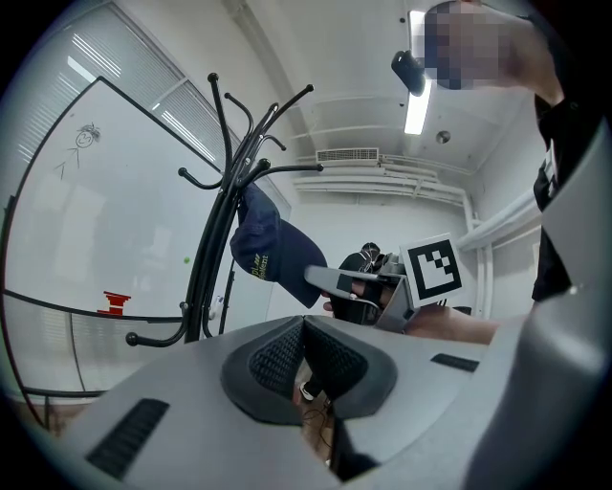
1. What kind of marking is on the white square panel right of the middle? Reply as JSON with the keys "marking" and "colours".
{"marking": "square fiducial marker", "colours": ["black", "white"]}
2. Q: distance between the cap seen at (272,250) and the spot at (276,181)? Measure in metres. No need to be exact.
about 2.0 m
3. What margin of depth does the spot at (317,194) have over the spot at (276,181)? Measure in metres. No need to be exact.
about 0.8 m
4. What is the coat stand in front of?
The coat stand is in front of a whiteboard.
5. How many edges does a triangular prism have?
Nine edges
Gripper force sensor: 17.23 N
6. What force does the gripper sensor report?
The gripper sensor reports a force of 17.23 N.
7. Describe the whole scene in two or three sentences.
The photo shows a white room seen through a wide fisheye lens, with grey and black gripper parts in the foreground. A black coat stand is on the left in front of a whiteboard, and a hand-held device is near the middle. A person with a blurred face is at the upper right, and there are pipes and a lit lamp near the ceiling.
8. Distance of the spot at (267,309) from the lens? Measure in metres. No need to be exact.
about 2.1 m
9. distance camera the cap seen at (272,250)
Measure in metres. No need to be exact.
about 0.2 m
